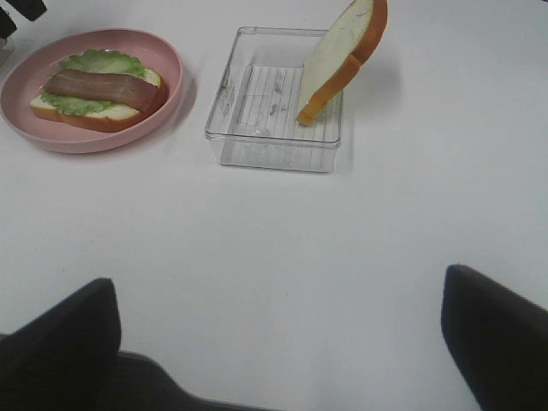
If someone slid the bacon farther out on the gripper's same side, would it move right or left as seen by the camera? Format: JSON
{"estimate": "left"}
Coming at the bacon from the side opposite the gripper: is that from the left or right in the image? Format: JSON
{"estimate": "left"}
